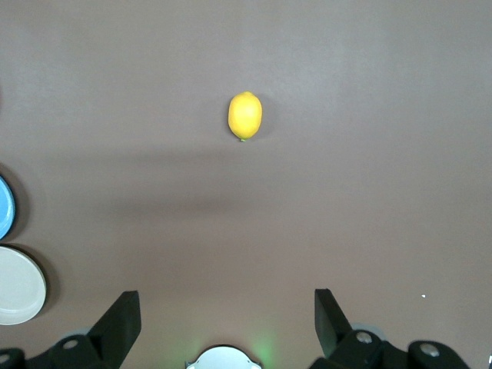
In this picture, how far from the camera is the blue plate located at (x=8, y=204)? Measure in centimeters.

Estimated at 62 cm.

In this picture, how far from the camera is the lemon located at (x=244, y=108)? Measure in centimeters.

Estimated at 53 cm.

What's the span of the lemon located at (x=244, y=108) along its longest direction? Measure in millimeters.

It comes to about 90 mm.

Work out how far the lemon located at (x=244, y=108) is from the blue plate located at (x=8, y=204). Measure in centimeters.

About 53 cm, straight-line.

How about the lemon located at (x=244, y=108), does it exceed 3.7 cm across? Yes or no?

Yes.

